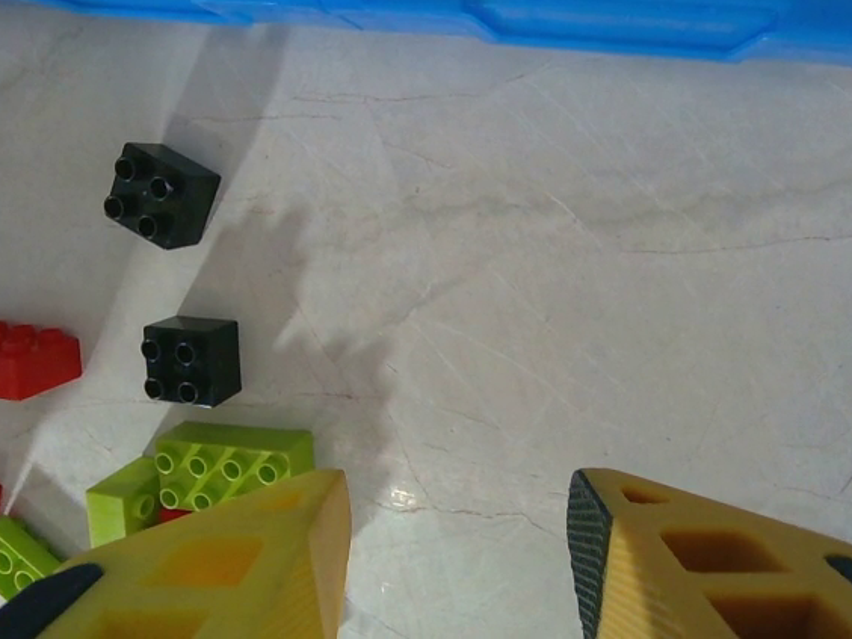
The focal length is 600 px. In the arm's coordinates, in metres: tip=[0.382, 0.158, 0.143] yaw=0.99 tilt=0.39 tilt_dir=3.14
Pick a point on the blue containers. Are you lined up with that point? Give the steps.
Blue containers: at (624, 18)
Where the gripper would land: (535, 327)
Offset right in the picture ≈ 0.027 m
Offset up in the picture ≈ 0.092 m
Picture right, in the arm's axes = (cos(yaw), sin(yaw)) = (cos(0.99), sin(0.99)) = (0.549, 0.836)
Picture up, in the arm's axes = (-sin(yaw), cos(yaw)) = (-0.836, 0.549)
Move = offset right × picture right + offset up × picture up = 0.027 × (0.549, 0.836) + 0.092 × (-0.836, 0.549) = (-0.062, 0.073) m
New position = tip + move = (0.382, 0.158) + (-0.062, 0.073) = (0.320, 0.231) m
Length of the move = √((-0.062)² + 0.073²) = 0.096 m
Lined up (within 0.02 m)? 0.096 ≥ 0.02, so no
